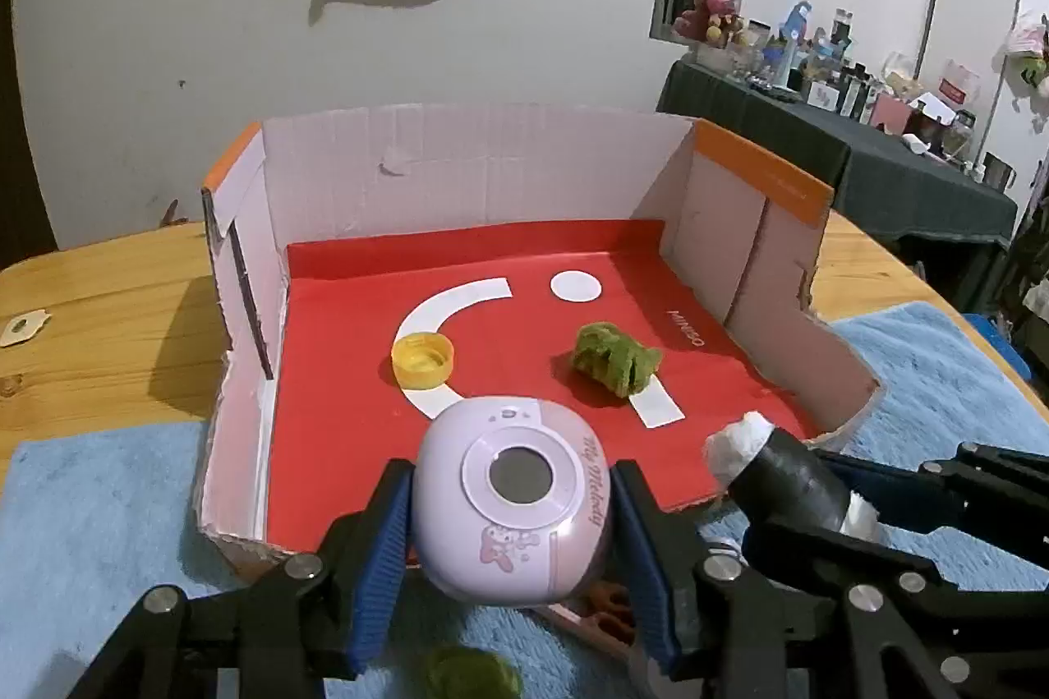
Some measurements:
is the yellow bottle cap @ <421, 357> more than 3 inches across
(yes/no) Answer: No
Toward the cardboard box @ <741, 213>: must the yellow bottle cap @ <421, 357> shift left or right in the frame? Answer: Right
in the photo, does the yellow bottle cap @ <421, 357> have to go down or up to get to the cardboard box @ <741, 213>? Answer: Up
